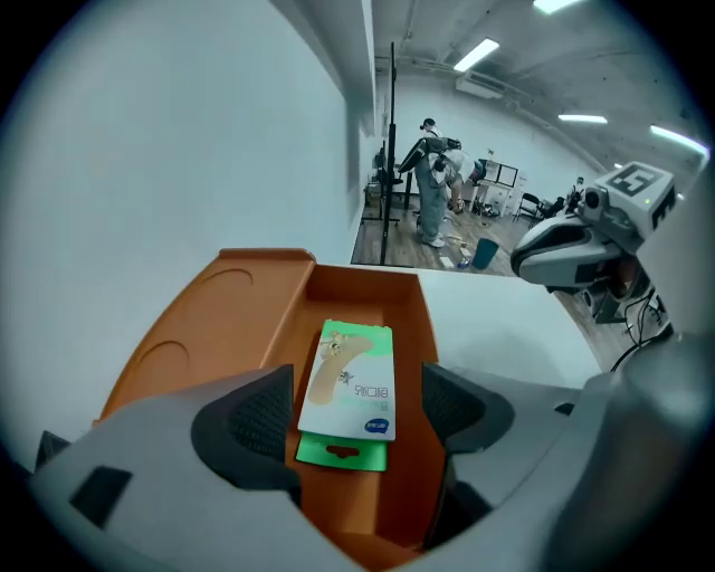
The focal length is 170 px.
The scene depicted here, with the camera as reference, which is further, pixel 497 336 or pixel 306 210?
pixel 306 210

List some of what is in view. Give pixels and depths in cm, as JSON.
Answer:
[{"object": "orange container", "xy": [363, 296], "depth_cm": 23.6}, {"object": "small package", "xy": [349, 381], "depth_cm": 14.8}]

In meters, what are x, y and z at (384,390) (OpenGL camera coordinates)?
(0.025, -0.100, -0.143)

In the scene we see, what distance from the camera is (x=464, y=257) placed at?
201.2 cm

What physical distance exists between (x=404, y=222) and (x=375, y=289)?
295.2 centimetres

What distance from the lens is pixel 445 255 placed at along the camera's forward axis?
6.771ft

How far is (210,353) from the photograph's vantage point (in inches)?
4.32

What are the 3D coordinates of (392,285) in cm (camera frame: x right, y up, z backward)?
(4.5, 0.0, -22.4)

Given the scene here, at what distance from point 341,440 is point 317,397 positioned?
0.146ft

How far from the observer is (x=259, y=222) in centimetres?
28.9

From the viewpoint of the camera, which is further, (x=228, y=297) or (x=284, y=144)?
(x=284, y=144)

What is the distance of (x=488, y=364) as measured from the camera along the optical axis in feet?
0.590

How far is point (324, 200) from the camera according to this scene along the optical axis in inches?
27.58

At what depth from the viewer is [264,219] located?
0.303 m

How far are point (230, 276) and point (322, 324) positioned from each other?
133mm

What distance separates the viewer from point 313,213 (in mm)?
581

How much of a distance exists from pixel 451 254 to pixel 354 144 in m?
1.771

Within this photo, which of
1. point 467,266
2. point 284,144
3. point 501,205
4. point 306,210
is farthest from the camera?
point 501,205
